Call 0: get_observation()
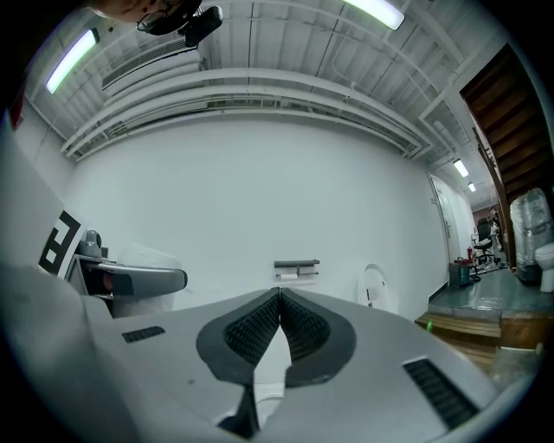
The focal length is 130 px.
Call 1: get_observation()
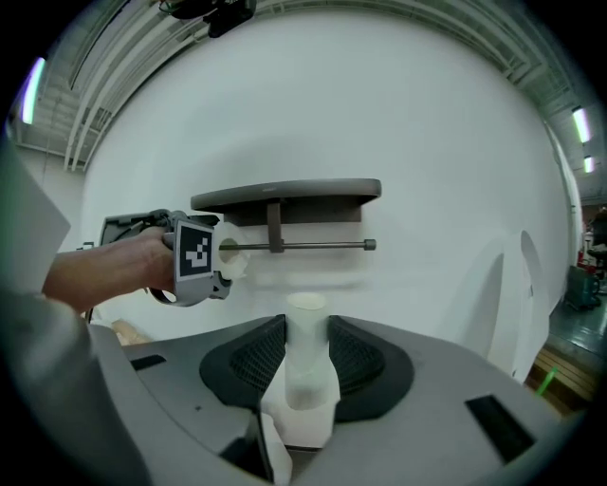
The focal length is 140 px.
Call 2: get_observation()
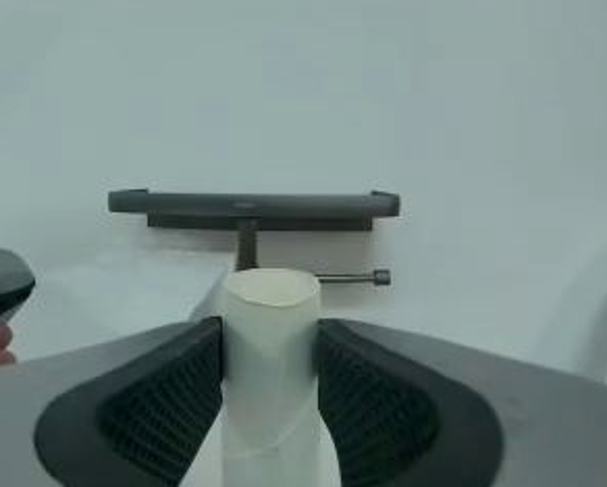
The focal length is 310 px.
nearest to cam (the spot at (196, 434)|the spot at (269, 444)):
The spot at (196, 434).
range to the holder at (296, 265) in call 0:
81.4 centimetres.
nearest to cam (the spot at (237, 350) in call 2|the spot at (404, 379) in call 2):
The spot at (404, 379) in call 2.
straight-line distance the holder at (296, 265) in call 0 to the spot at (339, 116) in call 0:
177.6 centimetres.
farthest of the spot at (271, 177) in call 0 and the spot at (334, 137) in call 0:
The spot at (334, 137) in call 0.
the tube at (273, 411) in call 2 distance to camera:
11.9 centimetres.
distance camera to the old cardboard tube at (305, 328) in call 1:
9.9 centimetres.
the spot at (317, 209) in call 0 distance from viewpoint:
104.0 centimetres.
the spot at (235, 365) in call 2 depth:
11.6 centimetres.
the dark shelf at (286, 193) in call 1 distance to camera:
17.3 centimetres.
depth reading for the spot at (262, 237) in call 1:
27.9 centimetres.
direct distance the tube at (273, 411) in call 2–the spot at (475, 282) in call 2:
37.3 centimetres.
